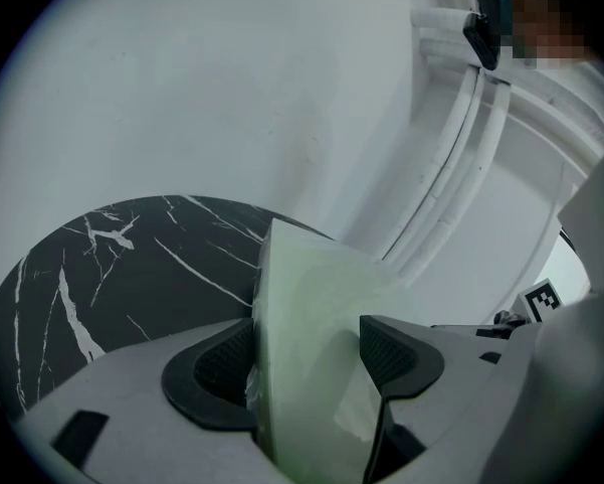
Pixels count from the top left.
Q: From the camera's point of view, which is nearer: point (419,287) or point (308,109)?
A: Point (308,109).
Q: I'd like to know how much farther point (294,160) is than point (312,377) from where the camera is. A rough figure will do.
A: 41 cm.
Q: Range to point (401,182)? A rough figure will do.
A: 76 cm.
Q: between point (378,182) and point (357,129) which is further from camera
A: Point (378,182).
